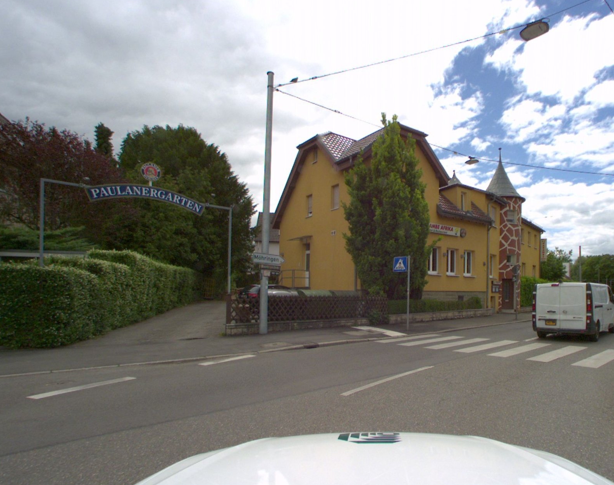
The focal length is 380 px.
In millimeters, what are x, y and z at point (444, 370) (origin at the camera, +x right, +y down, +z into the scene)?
(2798, 2534, 7036)

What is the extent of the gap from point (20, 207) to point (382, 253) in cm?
1567

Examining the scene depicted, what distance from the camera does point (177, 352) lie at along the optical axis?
9777 mm

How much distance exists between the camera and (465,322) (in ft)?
57.7

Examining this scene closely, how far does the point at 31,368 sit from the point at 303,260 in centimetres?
1648

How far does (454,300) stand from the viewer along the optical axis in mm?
20816

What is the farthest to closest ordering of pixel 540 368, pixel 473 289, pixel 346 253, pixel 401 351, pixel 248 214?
pixel 248 214 > pixel 473 289 > pixel 346 253 > pixel 401 351 > pixel 540 368

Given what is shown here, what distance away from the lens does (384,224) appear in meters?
15.9

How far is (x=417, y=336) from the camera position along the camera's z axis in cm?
1297

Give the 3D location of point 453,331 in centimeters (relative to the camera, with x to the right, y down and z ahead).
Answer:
(614, 362, 1465)

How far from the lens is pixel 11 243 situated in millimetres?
14633

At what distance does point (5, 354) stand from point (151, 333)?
3.88 meters

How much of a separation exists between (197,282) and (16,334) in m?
16.5

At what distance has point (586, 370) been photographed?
6521 millimetres

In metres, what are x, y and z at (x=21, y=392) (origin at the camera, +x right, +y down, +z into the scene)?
(-4.34, 2.33, 6.33)

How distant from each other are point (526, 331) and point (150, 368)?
43.7 feet

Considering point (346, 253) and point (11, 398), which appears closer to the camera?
point (11, 398)

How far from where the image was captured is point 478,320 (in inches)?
742

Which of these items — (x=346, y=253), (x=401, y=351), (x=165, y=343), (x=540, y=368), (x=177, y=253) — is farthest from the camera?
(x=177, y=253)

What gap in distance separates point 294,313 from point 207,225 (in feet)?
61.0

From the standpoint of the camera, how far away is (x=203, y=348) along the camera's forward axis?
10.3m

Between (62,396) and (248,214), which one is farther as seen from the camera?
(248,214)

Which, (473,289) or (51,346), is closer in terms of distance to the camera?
(51,346)
